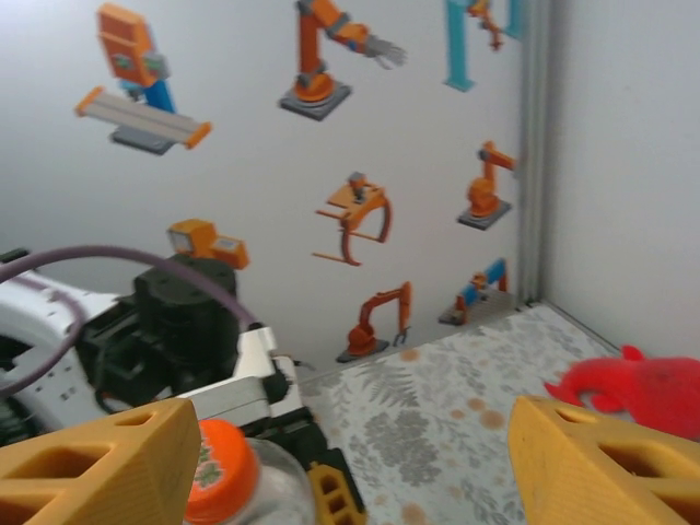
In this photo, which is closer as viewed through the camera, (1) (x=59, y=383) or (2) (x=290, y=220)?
(1) (x=59, y=383)

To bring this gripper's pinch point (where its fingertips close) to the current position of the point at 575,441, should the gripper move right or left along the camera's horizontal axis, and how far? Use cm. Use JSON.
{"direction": "right", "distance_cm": 3.6}

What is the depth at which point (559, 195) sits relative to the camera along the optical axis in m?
0.895

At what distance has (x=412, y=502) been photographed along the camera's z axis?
58.8 centimetres

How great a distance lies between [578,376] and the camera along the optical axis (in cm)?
68.9

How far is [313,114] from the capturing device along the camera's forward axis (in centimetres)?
72.5

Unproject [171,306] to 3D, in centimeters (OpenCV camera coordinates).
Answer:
(-11.4, 2.9, 27.3)

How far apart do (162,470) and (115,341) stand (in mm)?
291

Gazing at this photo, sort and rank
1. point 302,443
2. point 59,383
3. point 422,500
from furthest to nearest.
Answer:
point 422,500 → point 59,383 → point 302,443

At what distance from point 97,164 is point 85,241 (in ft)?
0.428

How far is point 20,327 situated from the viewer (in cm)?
38.5

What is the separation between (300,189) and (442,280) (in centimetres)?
37.4

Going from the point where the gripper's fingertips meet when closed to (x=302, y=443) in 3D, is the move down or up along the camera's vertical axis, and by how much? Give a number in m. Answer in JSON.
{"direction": "down", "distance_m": 0.077}

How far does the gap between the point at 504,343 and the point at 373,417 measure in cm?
30.5

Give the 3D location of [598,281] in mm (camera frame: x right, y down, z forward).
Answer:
(487, 39, 841)

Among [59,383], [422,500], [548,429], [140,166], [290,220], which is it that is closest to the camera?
[548,429]

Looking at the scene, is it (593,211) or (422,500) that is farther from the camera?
(593,211)

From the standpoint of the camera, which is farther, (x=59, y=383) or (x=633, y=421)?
(x=633, y=421)

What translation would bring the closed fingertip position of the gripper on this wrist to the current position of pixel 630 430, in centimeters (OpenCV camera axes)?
(4.8, -0.5, -1.9)

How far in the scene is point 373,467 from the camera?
25.47 inches

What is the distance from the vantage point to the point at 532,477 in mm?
84

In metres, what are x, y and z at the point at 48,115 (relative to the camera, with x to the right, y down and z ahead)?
(-0.440, -0.213, 0.620)

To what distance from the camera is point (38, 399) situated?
468mm

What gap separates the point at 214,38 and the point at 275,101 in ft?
0.404

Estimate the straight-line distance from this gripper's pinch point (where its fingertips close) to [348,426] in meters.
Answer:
0.678

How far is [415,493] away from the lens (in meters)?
0.599

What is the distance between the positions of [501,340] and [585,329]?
166 mm
